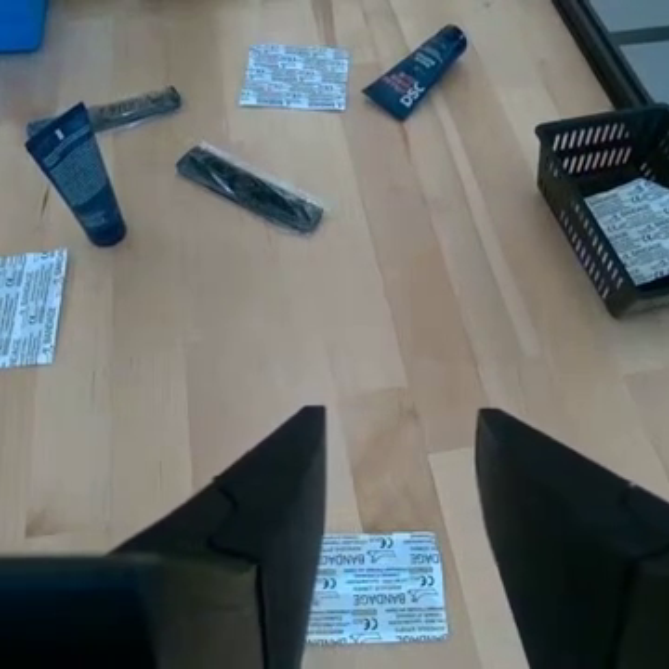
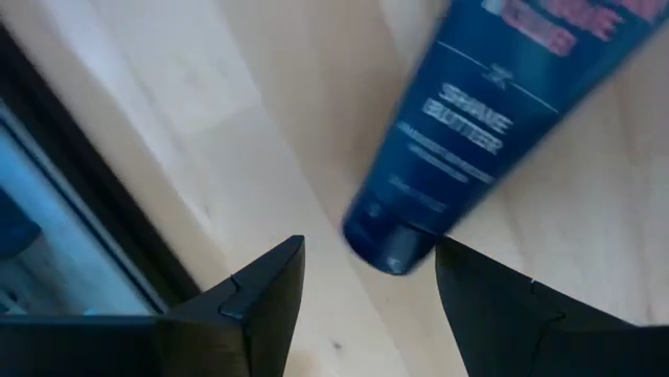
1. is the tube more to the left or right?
right
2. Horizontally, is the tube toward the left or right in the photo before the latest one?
left
